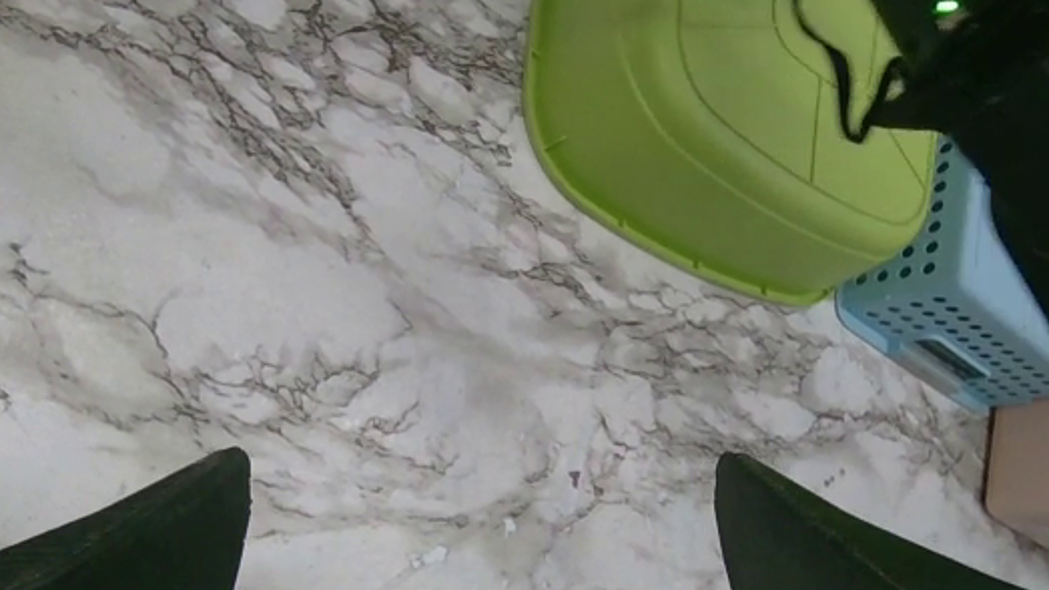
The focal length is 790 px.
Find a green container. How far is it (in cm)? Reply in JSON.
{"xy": [684, 109], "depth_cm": 36.8}
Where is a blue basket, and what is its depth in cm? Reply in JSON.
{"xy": [947, 310], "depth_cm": 50.7}
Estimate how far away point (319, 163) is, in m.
0.348
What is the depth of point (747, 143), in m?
0.387
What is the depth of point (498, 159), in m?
0.400
